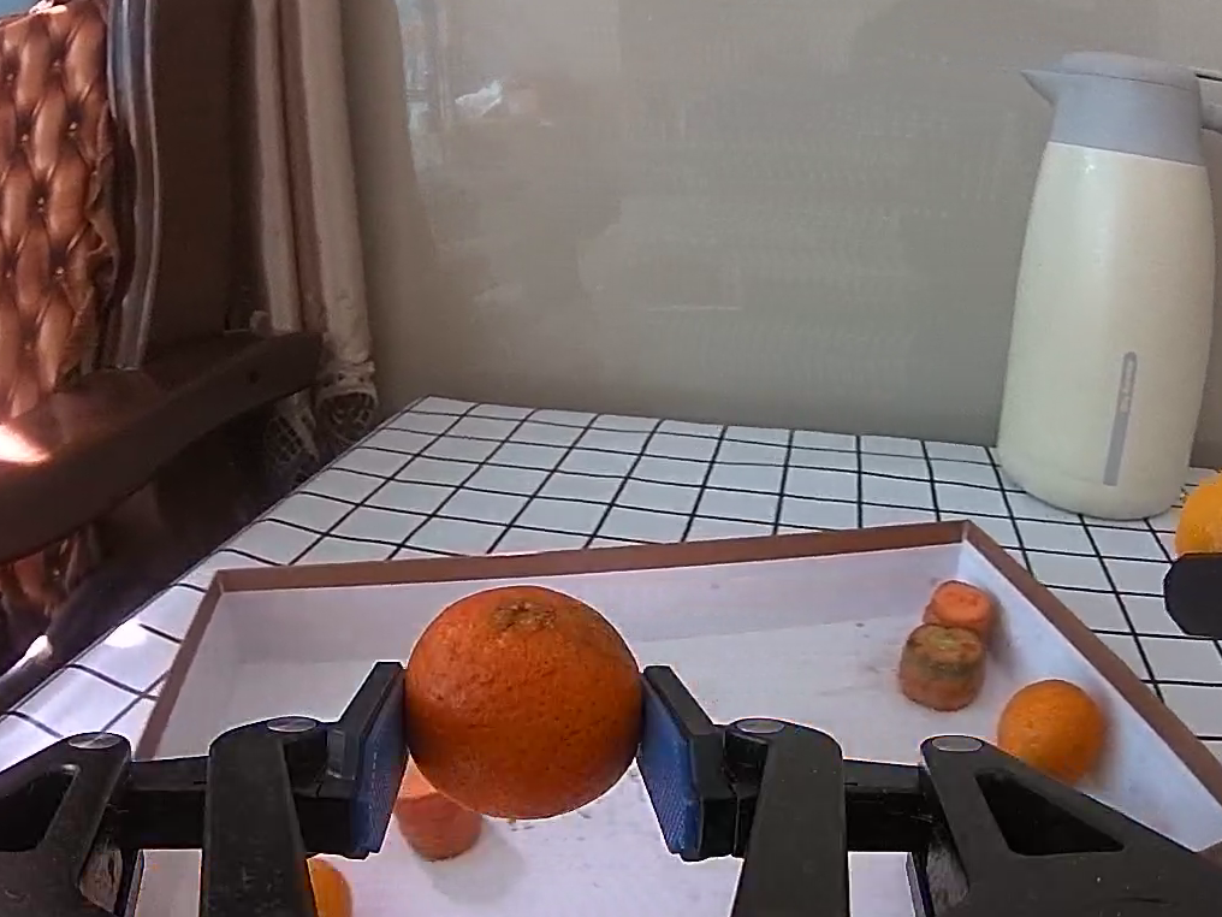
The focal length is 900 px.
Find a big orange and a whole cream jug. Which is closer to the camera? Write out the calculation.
Big orange: pixel (522, 684), depth ≈ 13.2 cm
Whole cream jug: pixel (1116, 260), depth ≈ 41.4 cm
Compare the depths: 13.2 < 41.4
Answer: big orange
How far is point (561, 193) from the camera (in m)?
0.65
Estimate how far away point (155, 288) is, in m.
0.57
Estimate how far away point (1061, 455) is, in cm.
46.5
